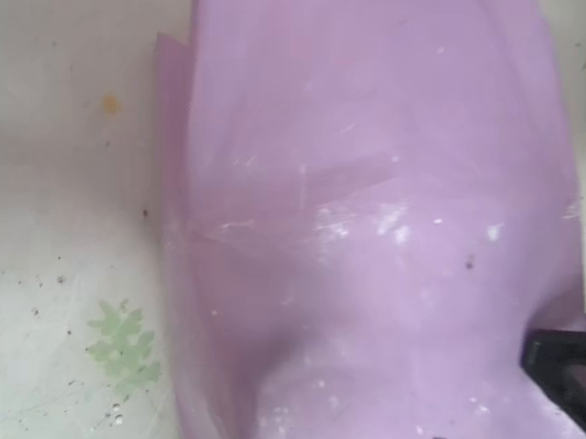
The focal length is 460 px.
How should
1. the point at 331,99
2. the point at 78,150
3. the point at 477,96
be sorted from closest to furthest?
the point at 331,99 → the point at 477,96 → the point at 78,150

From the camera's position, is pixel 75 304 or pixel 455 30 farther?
pixel 75 304

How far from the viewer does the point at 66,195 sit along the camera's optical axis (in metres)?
0.165

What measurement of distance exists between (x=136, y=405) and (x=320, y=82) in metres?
0.132

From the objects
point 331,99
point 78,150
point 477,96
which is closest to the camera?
point 331,99

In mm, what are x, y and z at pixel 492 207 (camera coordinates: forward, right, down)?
(142, 63, -4)

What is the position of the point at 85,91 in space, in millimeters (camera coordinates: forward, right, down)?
(167, -74, -43)

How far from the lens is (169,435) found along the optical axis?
181 millimetres

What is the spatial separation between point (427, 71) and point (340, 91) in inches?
1.23

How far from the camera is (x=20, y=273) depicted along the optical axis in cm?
16.0

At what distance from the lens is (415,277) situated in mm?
131

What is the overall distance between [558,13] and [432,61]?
0.731 feet

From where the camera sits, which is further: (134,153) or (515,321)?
(134,153)

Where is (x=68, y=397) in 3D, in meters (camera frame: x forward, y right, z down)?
(0.166, -0.078, 0.058)

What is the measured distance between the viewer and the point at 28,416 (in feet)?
0.529

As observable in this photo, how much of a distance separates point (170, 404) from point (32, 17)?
0.139 meters

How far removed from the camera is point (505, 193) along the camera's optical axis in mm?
143

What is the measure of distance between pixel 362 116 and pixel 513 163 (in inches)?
2.29

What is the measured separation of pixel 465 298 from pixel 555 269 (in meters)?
0.043

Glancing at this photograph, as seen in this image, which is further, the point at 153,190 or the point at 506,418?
the point at 153,190

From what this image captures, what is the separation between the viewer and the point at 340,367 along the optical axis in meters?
0.130

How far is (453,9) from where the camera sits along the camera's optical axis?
13.6cm

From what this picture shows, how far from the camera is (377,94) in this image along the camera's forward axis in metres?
0.123
